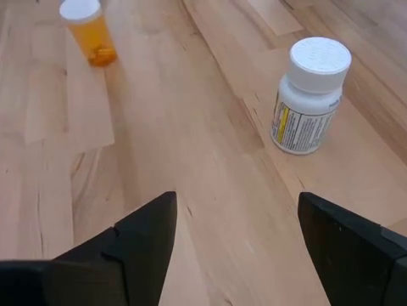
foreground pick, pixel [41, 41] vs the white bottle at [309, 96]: white bottle at [309, 96]
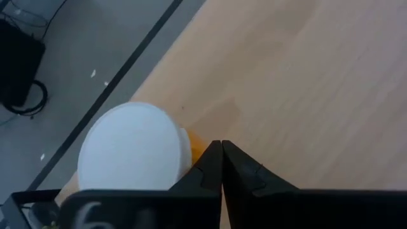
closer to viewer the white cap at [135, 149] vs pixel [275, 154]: white cap at [135, 149]
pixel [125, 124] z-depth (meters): 0.088
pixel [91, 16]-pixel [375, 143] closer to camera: pixel [375, 143]
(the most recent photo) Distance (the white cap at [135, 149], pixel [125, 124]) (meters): 0.012
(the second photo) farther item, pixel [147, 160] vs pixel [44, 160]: pixel [44, 160]
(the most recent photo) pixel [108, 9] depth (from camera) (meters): 1.636
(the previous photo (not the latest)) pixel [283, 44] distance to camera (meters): 0.354
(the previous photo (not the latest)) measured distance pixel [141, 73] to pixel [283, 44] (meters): 0.186
